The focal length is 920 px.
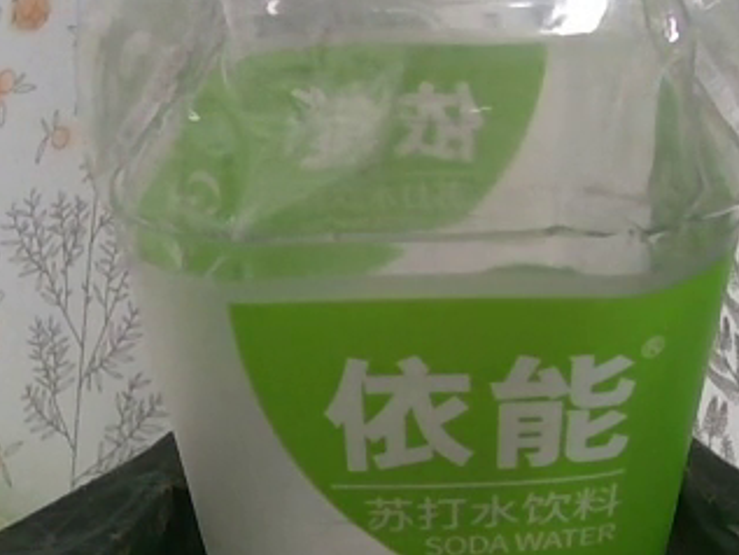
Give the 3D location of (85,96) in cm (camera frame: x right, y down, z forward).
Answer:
(-11.4, -7.2, 37.6)

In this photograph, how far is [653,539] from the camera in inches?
3.61

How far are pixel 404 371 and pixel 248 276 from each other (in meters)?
0.01

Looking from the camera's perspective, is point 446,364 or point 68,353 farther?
point 68,353

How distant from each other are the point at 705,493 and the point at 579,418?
26mm

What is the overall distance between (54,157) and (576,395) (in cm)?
34.0

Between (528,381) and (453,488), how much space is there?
1.4 cm

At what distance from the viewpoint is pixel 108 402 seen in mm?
361

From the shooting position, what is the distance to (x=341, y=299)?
2.87 inches

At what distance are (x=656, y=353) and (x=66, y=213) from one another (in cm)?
33.3

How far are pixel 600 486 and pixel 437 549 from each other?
0.02 meters

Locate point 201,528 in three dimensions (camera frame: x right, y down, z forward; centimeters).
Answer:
(-1.8, 2.7, 9.9)

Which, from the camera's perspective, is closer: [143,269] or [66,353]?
[143,269]

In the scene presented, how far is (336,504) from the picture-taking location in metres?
0.08

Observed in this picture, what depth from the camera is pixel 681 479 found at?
9.2 cm

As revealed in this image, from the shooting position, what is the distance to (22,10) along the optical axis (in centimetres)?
39.0

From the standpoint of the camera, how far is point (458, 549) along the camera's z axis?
3.41 inches

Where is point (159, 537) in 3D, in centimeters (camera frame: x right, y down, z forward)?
(-2.1, 2.6, 9.2)

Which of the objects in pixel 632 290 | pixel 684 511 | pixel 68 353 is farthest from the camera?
pixel 68 353

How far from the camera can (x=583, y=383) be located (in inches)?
2.98

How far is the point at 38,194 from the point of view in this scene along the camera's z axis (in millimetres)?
379

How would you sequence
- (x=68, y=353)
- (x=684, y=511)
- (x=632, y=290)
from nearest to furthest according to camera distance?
(x=632, y=290)
(x=684, y=511)
(x=68, y=353)
